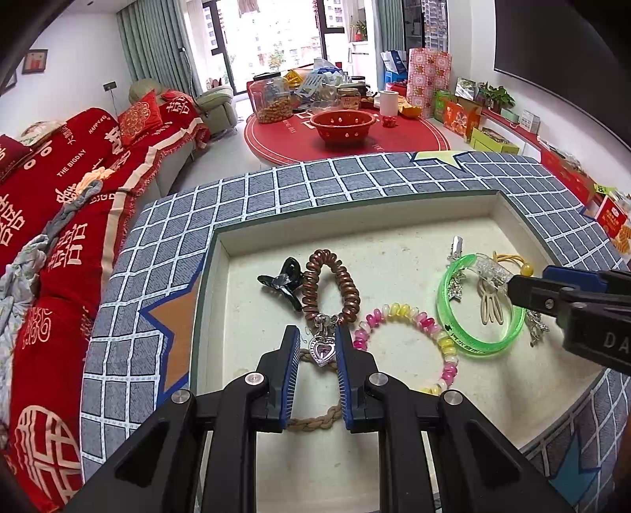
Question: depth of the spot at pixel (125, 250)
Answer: It's 24.9 centimeters away.

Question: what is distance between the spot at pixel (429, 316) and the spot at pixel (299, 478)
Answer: Looks like 13.8 centimeters.

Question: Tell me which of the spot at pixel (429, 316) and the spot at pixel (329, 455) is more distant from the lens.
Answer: The spot at pixel (429, 316), by depth.

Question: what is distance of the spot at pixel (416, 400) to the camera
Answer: It's roughly 6.9 centimeters from the lens.

